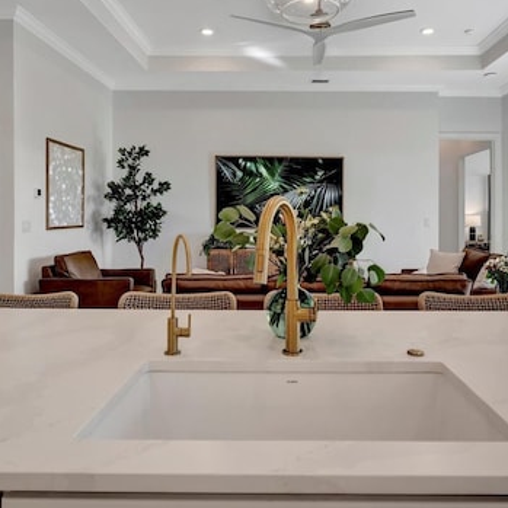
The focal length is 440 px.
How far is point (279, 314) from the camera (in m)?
1.150
